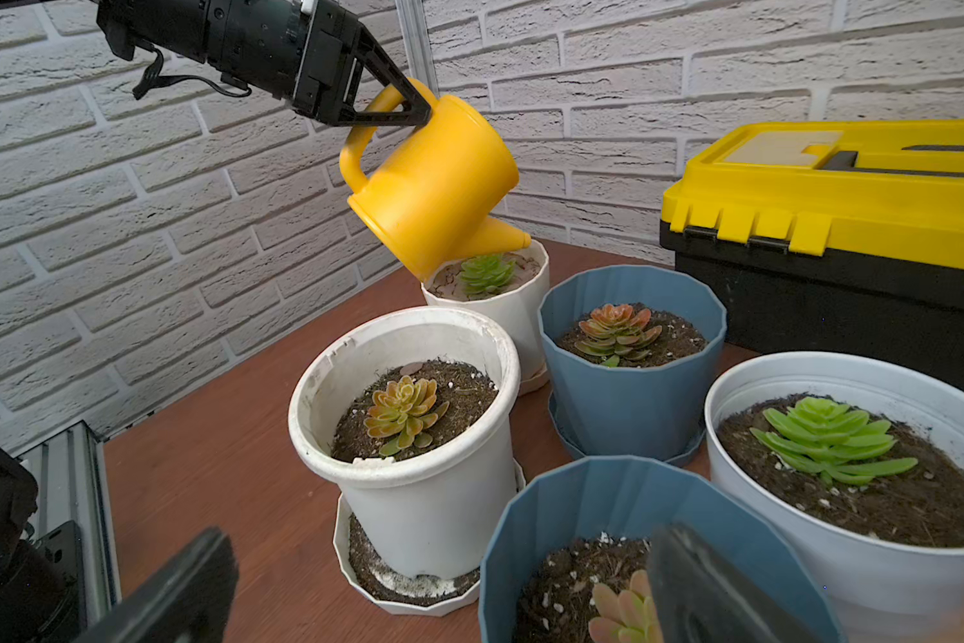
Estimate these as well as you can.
Does the ray from the fingers go within 4.1 cm of the small green succulent at 488,273?
no

